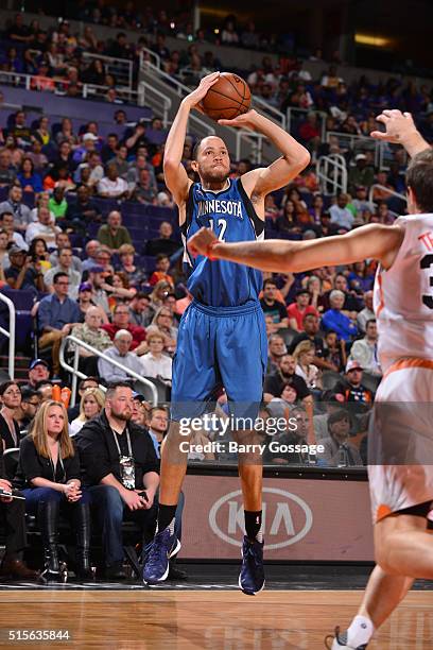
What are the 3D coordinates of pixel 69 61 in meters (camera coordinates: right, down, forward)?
(-2.69, -4.82, 18.66)

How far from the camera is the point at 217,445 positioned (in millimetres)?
8047

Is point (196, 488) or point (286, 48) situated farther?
point (286, 48)

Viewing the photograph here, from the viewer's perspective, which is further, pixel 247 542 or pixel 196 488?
pixel 196 488

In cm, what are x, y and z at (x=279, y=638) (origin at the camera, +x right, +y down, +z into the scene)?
(31, 153, 498)

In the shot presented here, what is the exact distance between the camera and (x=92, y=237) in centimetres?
1388

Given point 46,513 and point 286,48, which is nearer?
point 46,513

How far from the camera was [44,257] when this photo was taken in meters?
12.1

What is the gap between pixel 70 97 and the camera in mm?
17391

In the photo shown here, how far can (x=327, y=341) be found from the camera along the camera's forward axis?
492 inches

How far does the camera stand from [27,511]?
7.67 m

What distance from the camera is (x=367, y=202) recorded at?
729 inches

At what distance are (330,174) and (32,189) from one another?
7573 mm

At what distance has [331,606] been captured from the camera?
20.6 ft

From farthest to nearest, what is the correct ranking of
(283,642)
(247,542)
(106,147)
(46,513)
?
(106,147), (46,513), (247,542), (283,642)

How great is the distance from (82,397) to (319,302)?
5.55m

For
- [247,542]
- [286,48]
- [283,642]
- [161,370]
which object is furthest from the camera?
[286,48]

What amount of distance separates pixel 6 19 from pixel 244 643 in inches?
677

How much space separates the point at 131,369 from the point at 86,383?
4.15 feet

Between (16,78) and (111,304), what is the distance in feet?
24.9

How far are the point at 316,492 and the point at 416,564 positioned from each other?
494 centimetres

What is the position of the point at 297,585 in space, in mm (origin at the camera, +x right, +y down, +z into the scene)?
(607, 1947, 7621)

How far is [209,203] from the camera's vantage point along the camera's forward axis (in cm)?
581
